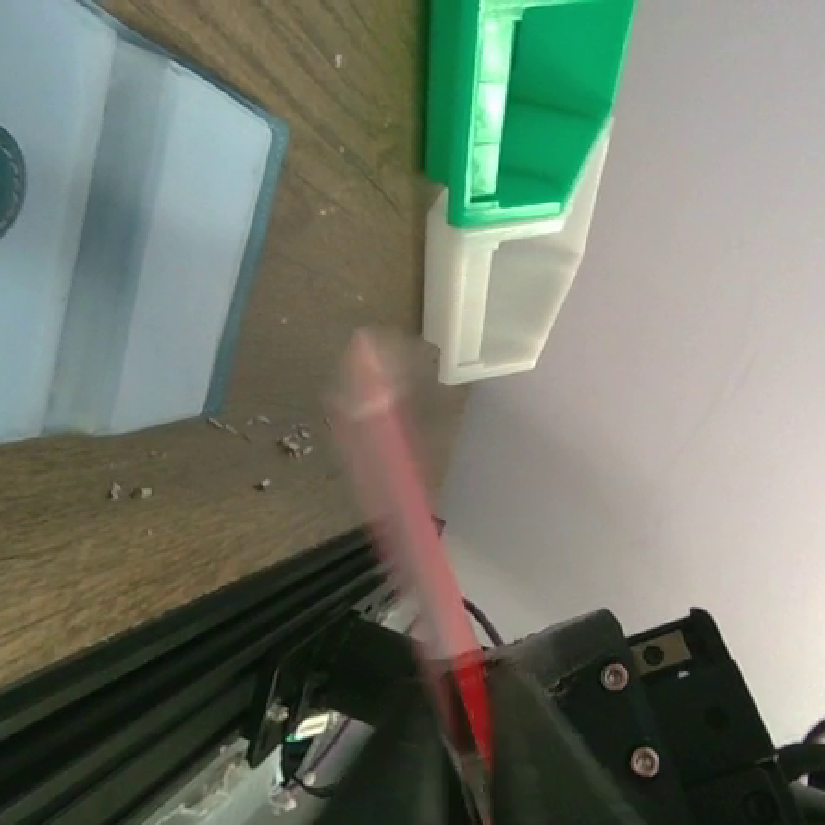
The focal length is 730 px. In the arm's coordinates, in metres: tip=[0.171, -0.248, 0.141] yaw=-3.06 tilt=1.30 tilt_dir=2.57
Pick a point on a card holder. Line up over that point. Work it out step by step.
Card holder: at (69, 300)
Spot straight below the gripper: left of the image
Gap right in the image ≈ 0.064 m
Gap up in the image ≈ -0.033 m
Image right, in the arm's axes = (cos(yaw), sin(yaw)) = (cos(-3.06), sin(-3.06)) = (-0.997, -0.082)
Image up, in the arm's axes = (-sin(yaw), cos(yaw)) = (0.082, -0.997)
Move = gap right × image right + gap up × image up = 0.064 × (-0.997, -0.082) + (-0.033) × (0.082, -0.997) = (-0.067, 0.028) m
Target = tip + move = (0.171, -0.248) + (-0.067, 0.028) = (0.104, -0.220) m
Length of the move = √((-0.067)² + 0.028²) = 0.073 m
Lined up already (within 0.02 m)? 0.073 ≥ 0.02, so no
